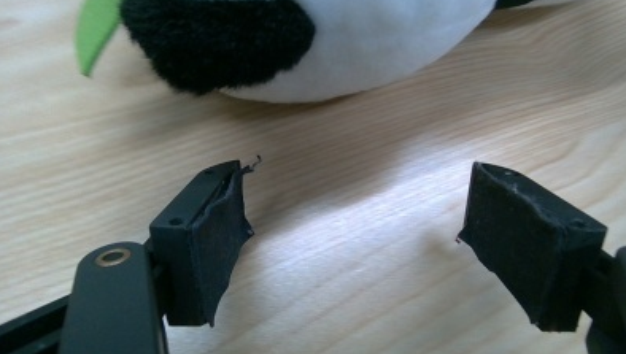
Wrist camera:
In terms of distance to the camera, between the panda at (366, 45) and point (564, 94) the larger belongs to point (564, 94).
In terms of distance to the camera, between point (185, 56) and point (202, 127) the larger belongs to point (202, 127).
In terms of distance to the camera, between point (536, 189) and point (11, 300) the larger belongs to point (11, 300).
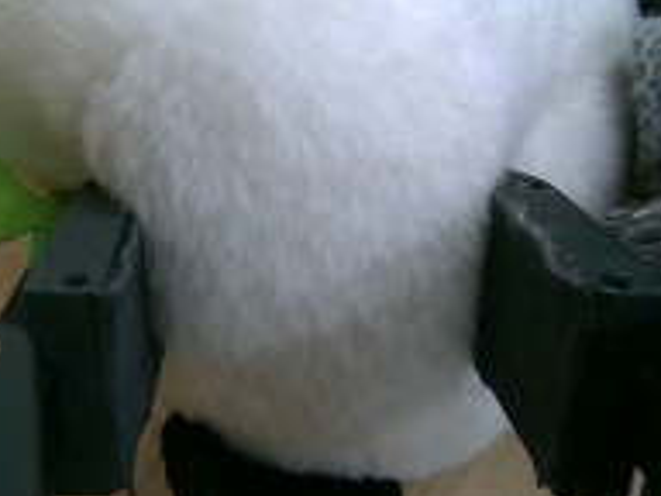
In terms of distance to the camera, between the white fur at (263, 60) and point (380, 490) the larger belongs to point (380, 490).
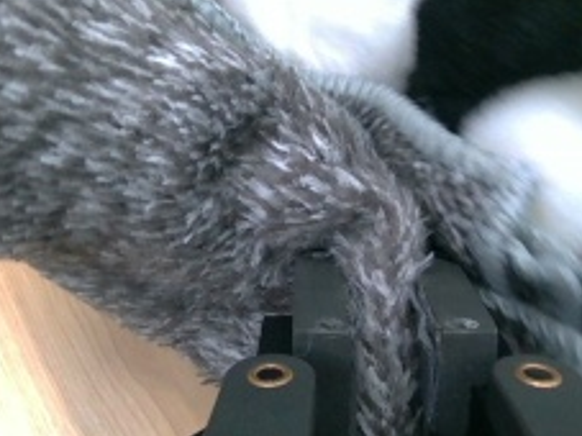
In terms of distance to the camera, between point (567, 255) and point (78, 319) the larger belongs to point (78, 319).
